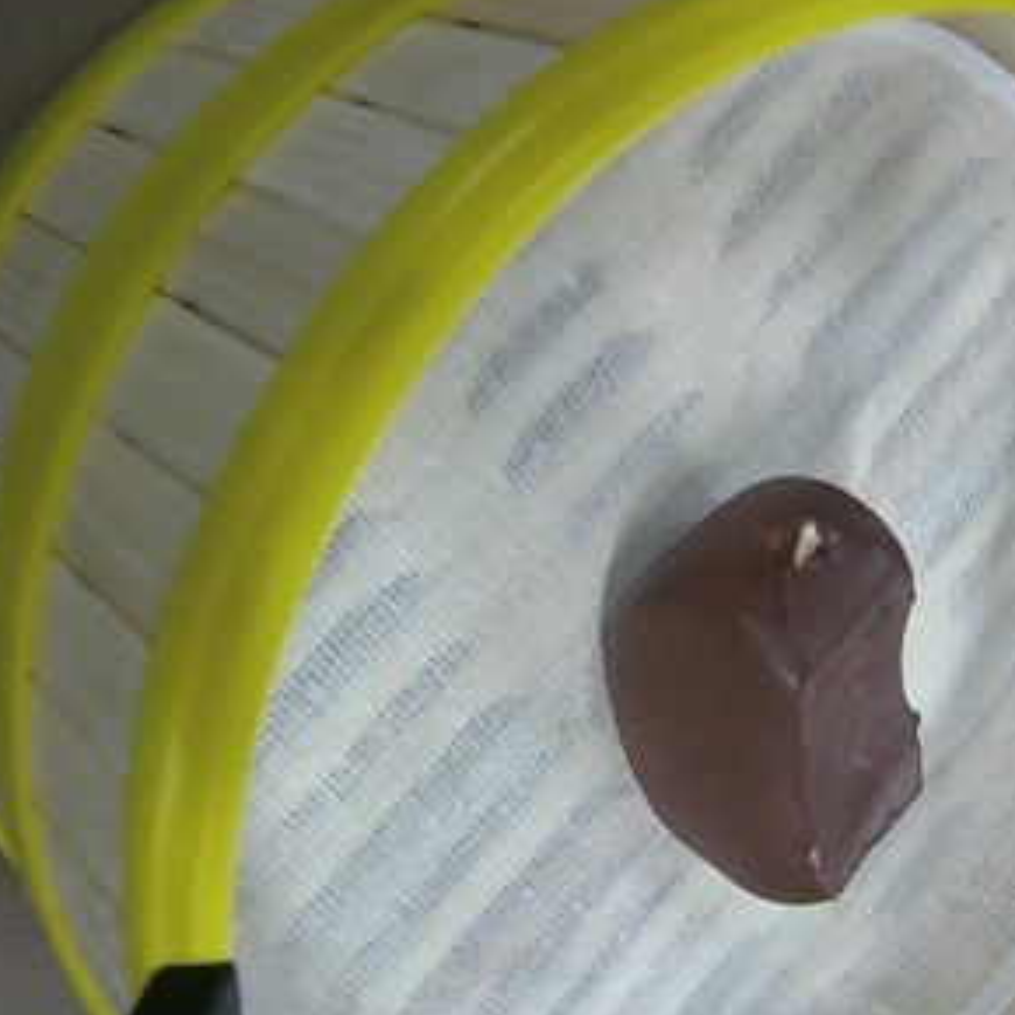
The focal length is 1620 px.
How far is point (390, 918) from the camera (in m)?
0.244
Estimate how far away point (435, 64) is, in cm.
20.9
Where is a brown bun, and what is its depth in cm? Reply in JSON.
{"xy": [768, 698], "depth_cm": 24.1}
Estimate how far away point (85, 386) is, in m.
0.212
